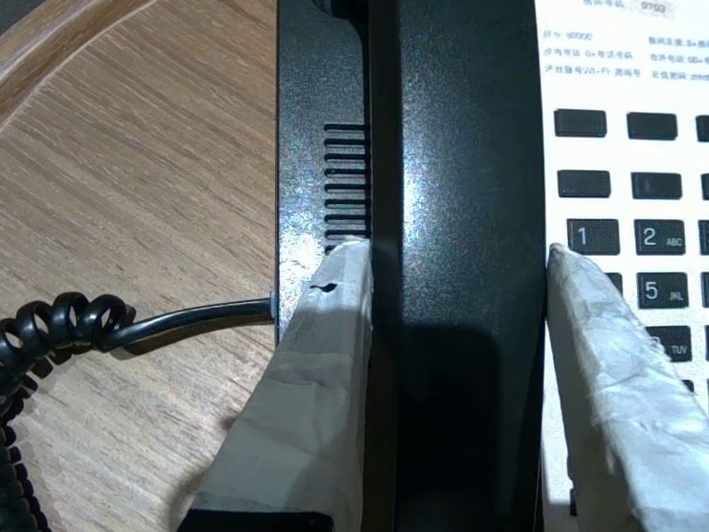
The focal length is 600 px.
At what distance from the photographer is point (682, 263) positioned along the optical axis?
16.5cm

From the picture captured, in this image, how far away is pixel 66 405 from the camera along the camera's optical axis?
18.4cm

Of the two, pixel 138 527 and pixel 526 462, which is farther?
pixel 138 527

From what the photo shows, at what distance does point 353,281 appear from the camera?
0.290ft

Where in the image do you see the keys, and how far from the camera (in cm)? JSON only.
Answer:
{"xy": [654, 238], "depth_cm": 16.3}

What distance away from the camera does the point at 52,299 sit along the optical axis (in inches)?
7.54

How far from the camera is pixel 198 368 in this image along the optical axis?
0.191 meters

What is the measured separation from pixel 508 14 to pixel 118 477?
6.41 inches

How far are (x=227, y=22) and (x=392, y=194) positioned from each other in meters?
0.144

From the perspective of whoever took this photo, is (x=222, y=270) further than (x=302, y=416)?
Yes

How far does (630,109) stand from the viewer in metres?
0.168

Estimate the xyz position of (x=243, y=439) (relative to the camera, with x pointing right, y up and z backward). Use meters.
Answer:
(-0.011, -0.018, -0.061)

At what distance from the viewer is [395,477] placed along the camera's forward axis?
0.097 m

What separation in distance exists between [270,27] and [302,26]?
70mm

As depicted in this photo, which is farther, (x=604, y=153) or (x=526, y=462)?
(x=604, y=153)

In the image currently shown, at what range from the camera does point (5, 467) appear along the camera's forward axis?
0.170 m

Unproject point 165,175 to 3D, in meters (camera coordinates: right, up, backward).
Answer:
(-0.061, 0.030, -0.205)

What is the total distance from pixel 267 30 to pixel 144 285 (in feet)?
0.328
